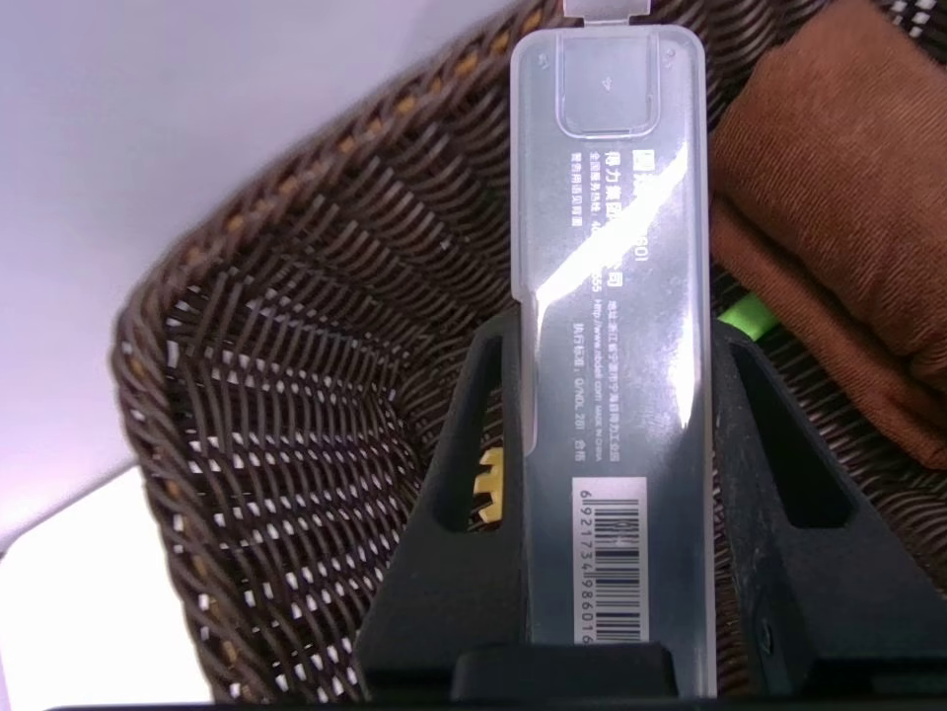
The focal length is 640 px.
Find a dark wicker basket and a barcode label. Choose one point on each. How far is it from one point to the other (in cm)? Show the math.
Dark wicker basket: at (305, 312), depth: about 21.7 cm
Barcode label: at (608, 497), depth: about 14.9 cm
Difference across the image: about 11.0 cm
Depth difference = 21.7 - 14.9 = 6.8 cm
Straight-line distance = sqrt(difference across the image^2 + depth difference^2) = sqrt(11.0^2 + 6.8^2) = 12.9 cm
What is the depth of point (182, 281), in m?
0.185
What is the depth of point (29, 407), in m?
0.234
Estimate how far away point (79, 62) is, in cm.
13.5
